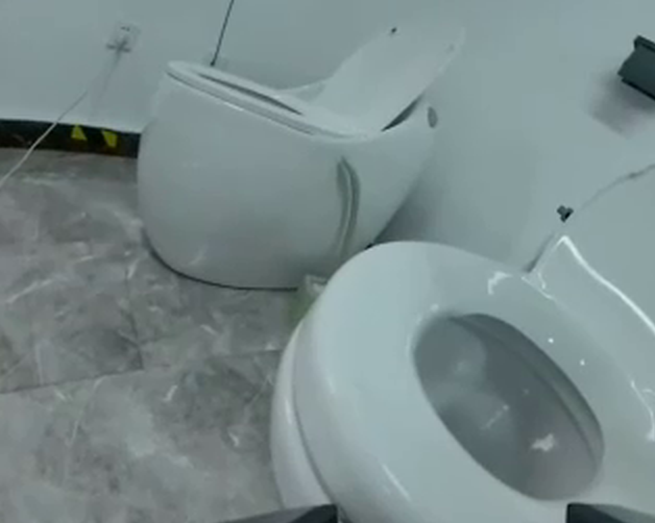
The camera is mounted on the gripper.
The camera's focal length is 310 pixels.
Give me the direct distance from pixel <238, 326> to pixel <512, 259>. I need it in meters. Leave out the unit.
0.726

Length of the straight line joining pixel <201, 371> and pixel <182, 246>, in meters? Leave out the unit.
0.282

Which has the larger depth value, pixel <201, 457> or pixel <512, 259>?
pixel <512, 259>

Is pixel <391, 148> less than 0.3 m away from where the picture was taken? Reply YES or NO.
NO

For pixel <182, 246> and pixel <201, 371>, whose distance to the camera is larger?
pixel <182, 246>

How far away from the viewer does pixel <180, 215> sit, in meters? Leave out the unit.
0.684

